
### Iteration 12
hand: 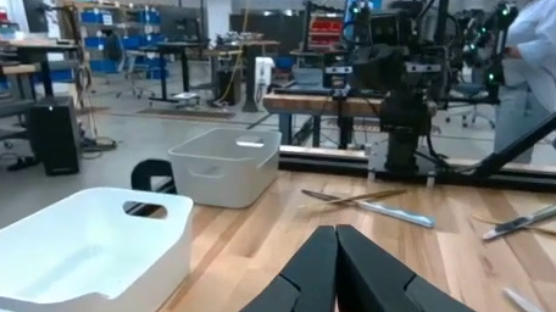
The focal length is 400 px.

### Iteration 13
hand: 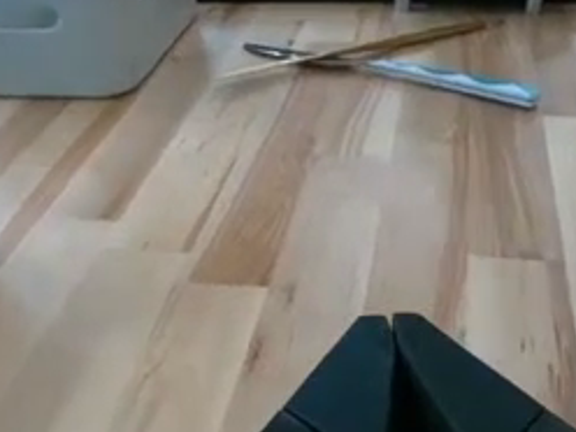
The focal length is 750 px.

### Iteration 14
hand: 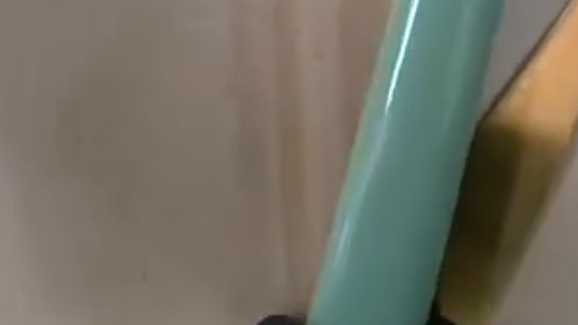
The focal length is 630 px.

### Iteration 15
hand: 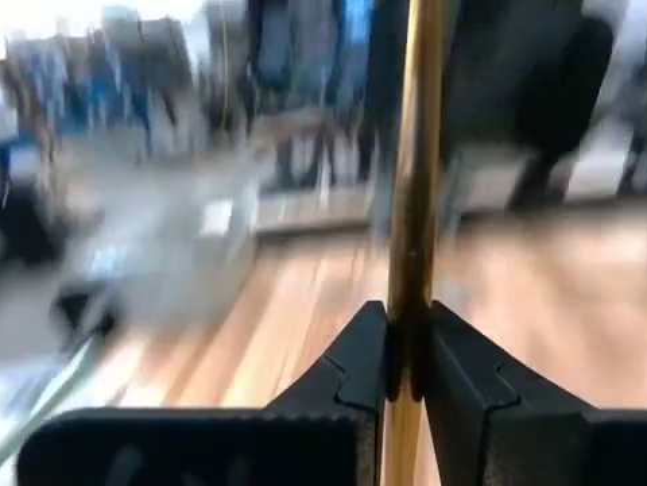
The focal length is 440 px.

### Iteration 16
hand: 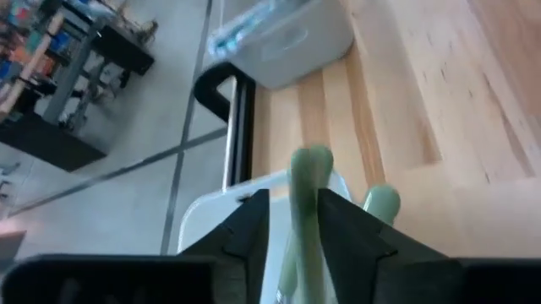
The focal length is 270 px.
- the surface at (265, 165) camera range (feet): 1.0
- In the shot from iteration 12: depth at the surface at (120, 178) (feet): 10.6
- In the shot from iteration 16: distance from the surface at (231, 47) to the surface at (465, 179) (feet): 0.8
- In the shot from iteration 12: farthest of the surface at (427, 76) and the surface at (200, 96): surface at (200, 96)
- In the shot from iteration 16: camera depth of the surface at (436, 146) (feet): 0.7
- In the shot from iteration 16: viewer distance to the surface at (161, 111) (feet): 8.3
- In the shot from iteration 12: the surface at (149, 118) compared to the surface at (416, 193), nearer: surface at (416, 193)
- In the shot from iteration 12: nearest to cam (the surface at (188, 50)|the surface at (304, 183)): surface at (304, 183)
